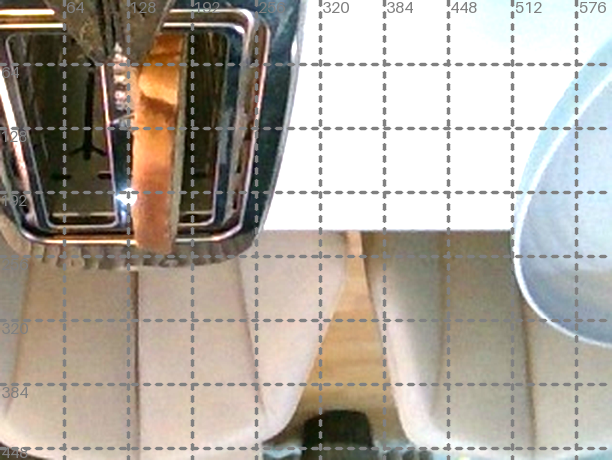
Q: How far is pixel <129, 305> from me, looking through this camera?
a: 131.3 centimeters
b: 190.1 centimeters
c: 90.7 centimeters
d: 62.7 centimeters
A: c
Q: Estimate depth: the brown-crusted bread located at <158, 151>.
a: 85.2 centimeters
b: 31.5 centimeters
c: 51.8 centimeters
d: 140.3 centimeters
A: b
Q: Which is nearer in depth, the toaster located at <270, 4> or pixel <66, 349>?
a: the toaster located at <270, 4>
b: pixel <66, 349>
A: a
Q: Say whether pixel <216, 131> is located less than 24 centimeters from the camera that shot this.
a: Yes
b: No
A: b
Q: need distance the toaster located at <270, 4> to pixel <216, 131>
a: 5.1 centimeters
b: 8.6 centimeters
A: b
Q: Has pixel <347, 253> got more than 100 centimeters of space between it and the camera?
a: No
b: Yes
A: a
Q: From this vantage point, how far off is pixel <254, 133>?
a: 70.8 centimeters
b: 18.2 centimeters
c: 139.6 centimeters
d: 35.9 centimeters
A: d
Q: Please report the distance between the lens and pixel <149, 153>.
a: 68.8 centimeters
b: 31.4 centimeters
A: b
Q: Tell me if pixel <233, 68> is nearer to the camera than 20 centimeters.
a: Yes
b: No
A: b
